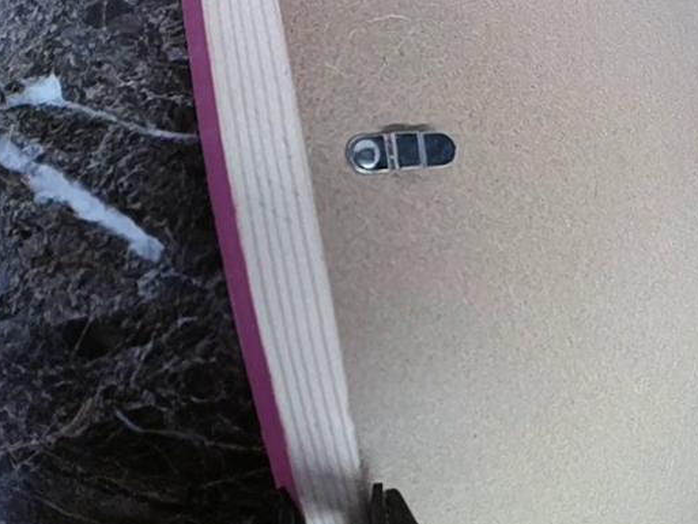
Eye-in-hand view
How far is the point at (414,217) from where the picture was taken (centimetres)? Round it.
It's 10 centimetres away.
I'm trying to tell which is farther from the camera, the point at (418,52) or the point at (74,233).
The point at (418,52) is further.
Give me the depth of the point at (313,63). Measure in centimetres. Round it.
Approximately 9 centimetres.
From where this photo was taken, how far away is the point at (74,285) (centimetres)? Round it.
Roughly 8 centimetres.
How far is the point at (74,233) from the point at (74,285) (centimetres)? Round it.
Around 1 centimetre.
Range to the point at (271,414) (centimetres)? Round it.
The depth is 8 centimetres.
How far into the scene is the point at (57,468), counting from the camera (centimetres)? Round it.
8 centimetres or so.
